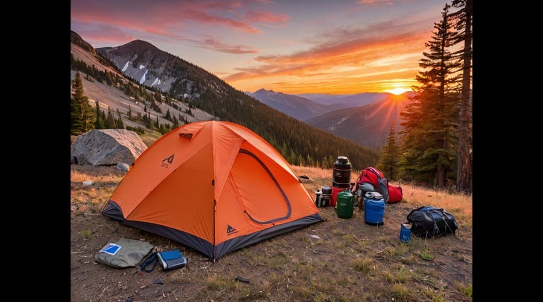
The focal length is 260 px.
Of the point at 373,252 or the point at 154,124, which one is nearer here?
the point at 373,252

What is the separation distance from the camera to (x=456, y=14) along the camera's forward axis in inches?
545

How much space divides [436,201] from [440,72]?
17.6 metres

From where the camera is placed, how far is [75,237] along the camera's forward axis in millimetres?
6145

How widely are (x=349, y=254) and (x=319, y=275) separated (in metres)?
1.15

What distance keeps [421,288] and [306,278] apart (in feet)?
6.54

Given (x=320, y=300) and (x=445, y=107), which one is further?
(x=445, y=107)

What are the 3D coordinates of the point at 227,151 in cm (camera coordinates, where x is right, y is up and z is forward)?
(-108, -1, 633)

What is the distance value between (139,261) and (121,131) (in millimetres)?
13069

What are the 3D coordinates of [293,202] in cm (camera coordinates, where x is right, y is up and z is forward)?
(60, -139, 700)

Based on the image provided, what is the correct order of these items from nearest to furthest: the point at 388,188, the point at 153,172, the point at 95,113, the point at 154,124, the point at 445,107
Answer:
the point at 153,172
the point at 388,188
the point at 445,107
the point at 95,113
the point at 154,124

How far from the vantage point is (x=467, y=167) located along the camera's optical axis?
14.0 m

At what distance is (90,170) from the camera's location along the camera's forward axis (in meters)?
13.0

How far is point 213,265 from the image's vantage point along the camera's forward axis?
203 inches

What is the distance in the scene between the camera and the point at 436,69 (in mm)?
22859

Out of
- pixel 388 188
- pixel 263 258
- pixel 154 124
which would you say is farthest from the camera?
pixel 154 124

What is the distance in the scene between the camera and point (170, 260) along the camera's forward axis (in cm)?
507

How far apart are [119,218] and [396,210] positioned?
838 cm

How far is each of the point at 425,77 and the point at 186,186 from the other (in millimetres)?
25210

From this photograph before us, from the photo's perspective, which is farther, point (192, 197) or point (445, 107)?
point (445, 107)

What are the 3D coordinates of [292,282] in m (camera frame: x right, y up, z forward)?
(0.39, -2.39, 4.71)

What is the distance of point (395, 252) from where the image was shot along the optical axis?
5.73 metres

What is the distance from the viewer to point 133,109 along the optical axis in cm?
6588
